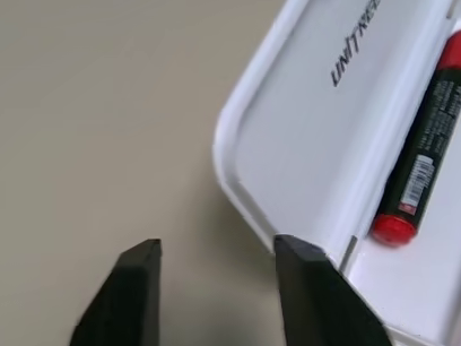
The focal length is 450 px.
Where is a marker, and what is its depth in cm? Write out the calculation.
Position in the image: (409, 184)
Edge pixels: (411, 130), (448, 144)
Apparent size = √((448 − 411)² + (144 − 130)²) = 40 px
Real size ≈ 1.7 cm
Distance = focal length × real size / apparent size = 450 × 1.7 / 40 = 19.1 cm
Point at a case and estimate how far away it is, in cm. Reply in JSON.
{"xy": [316, 117], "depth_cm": 16.6}
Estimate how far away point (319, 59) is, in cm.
16.2
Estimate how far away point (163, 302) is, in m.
0.20
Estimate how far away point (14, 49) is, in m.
0.28
